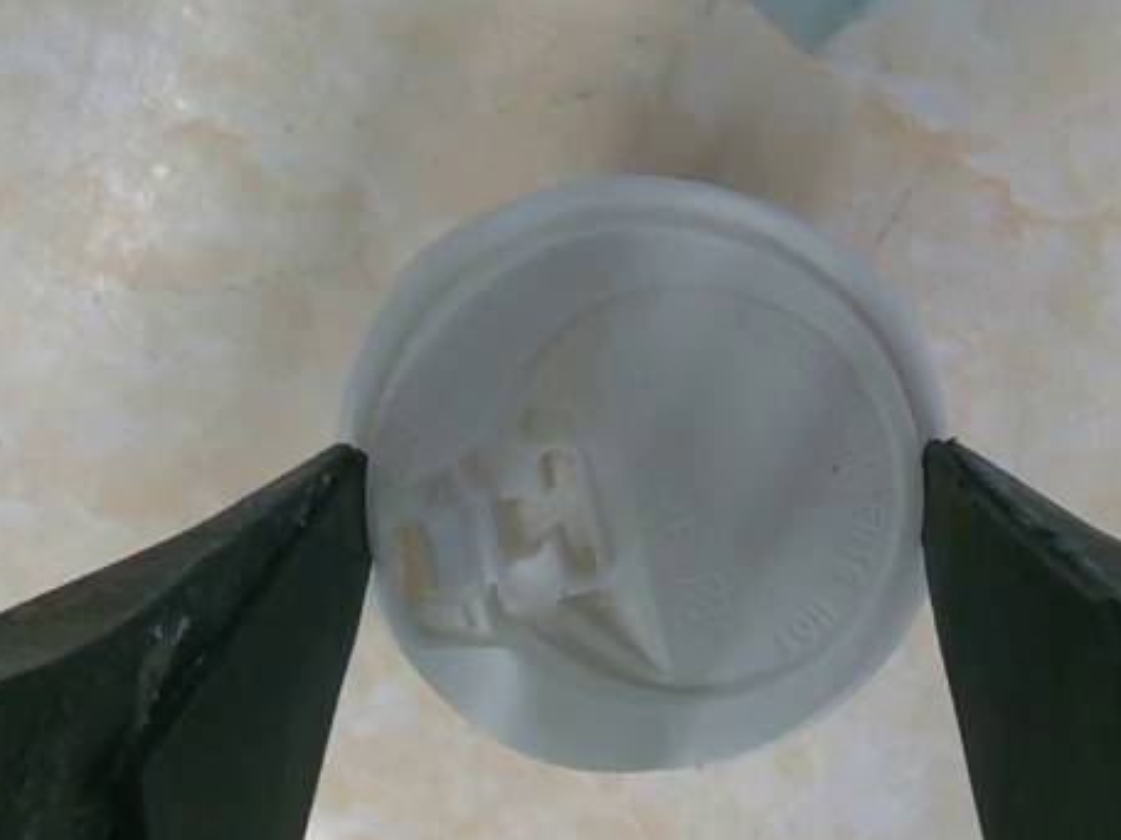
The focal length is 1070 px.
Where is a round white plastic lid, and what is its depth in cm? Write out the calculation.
Pixel: (641, 410)
Edge pixels: (595, 184), (711, 759)
Size in pixels = √((711 − 595)² + (759 − 184)²) = 587 px
Physical size ≈ 8.2 cm
Depth = focal length × physical size / size in pixels = 1070 × 8.2 / 587 = 14.9 cm
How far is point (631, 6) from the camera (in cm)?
26.9
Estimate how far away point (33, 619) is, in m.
0.086
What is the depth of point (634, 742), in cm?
15.0
